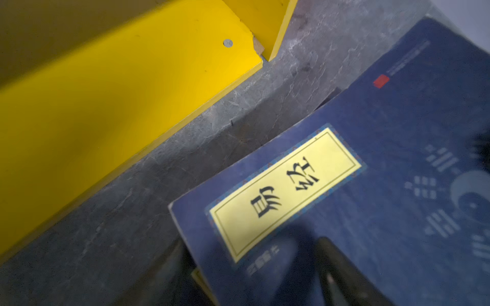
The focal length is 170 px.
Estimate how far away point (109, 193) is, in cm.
14.2
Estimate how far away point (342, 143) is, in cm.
11.0
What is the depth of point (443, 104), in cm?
10.7
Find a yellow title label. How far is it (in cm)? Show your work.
Location: (317, 166)
Edge pixels: (222, 236), (342, 144)
Apparent span = sqrt((342 - 222)^2 + (236 - 144)^2) = 151 px
Actual span: about 8.9 cm
Distance from the camera = focal length * actual span / apparent span = 170 * 8.9 / 151 = 10.0 cm
